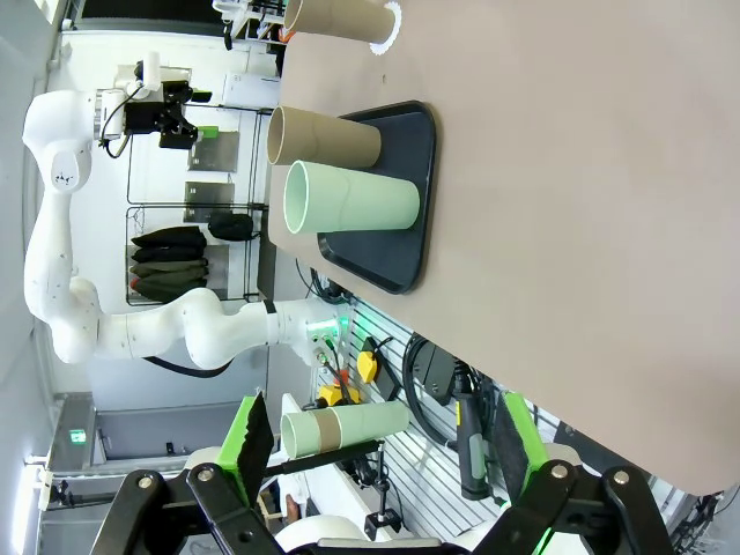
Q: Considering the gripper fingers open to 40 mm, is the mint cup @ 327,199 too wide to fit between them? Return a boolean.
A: True
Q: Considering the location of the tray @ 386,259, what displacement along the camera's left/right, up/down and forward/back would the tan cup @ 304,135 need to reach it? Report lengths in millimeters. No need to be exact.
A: Right 114 mm, down 168 mm, forward 65 mm.
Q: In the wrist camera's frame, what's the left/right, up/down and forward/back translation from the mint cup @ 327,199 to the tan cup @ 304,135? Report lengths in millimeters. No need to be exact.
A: Left 43 mm, up 111 mm, forward 86 mm.
